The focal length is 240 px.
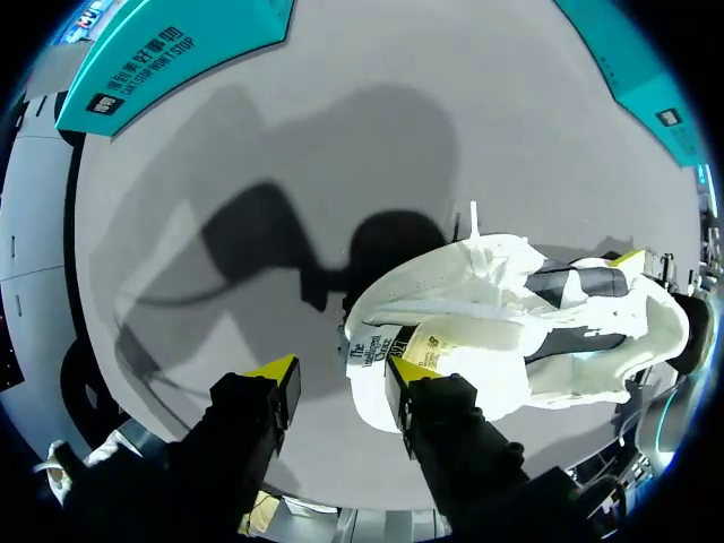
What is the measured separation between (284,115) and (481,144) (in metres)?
0.160

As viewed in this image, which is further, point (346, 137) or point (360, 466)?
point (360, 466)

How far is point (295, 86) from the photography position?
0.157 meters

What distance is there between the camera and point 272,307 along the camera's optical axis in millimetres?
192

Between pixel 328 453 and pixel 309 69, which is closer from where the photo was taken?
pixel 309 69

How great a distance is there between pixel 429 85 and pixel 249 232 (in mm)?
193

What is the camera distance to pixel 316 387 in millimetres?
199

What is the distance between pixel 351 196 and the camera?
6.62 inches

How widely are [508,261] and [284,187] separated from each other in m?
0.180

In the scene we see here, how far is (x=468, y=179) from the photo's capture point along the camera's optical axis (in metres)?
0.153

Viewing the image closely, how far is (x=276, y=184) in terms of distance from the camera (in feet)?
0.572

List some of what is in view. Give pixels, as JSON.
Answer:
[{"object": "tongue", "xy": [390, 341]}]

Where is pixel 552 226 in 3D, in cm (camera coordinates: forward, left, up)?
(14.6, -16.6, 3.7)

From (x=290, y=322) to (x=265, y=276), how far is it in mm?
44

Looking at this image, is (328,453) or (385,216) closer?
(385,216)

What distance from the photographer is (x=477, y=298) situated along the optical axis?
0.477 ft

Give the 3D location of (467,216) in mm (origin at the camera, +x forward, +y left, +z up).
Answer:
(158, -83, 40)

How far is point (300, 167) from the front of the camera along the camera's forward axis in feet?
0.556
